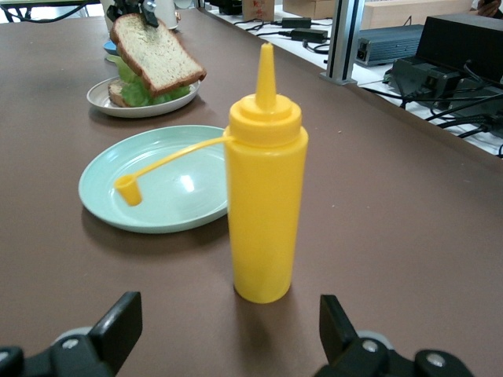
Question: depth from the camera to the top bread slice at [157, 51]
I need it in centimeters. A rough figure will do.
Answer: 50 cm.

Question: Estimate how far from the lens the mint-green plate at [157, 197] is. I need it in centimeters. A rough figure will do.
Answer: 33 cm.

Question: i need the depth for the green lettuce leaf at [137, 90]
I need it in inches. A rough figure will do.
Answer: 20 in.

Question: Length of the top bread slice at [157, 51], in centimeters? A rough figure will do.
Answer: 15 cm.

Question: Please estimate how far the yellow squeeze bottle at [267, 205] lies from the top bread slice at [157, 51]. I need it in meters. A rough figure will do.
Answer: 0.44 m.

